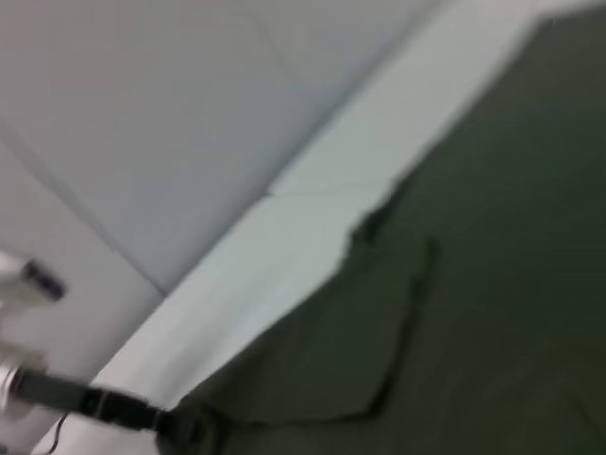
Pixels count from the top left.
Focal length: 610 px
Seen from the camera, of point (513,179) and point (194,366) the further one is point (194,366).
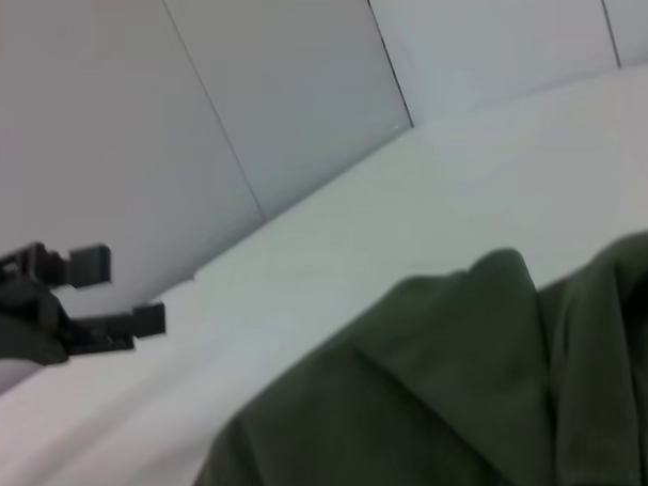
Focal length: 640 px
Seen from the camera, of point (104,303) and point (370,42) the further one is point (370,42).
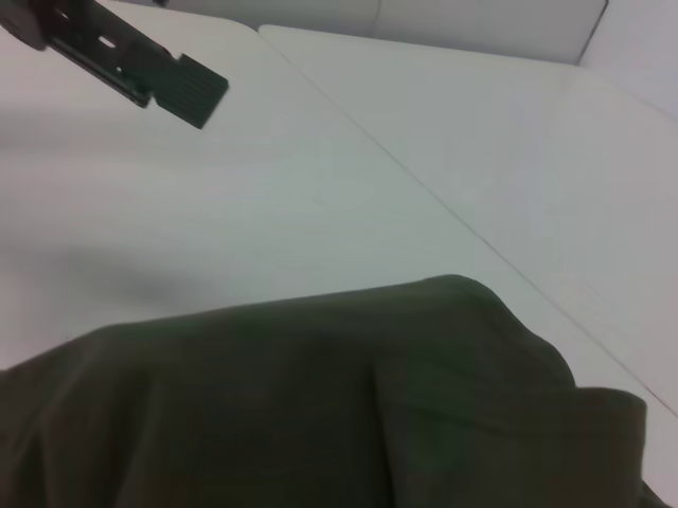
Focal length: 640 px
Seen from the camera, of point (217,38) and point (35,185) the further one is point (217,38).
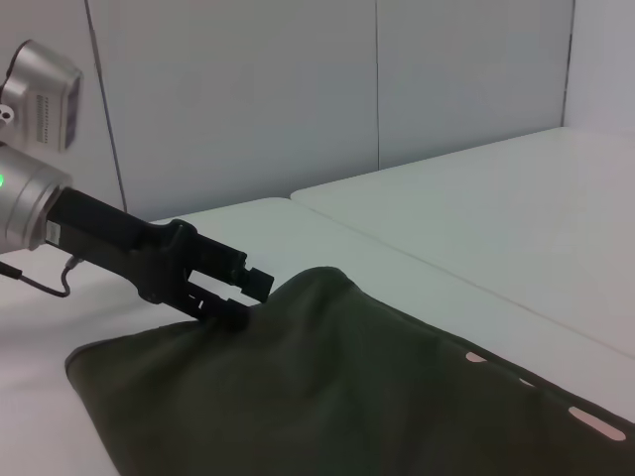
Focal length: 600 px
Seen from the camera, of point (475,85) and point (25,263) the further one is point (475,85).
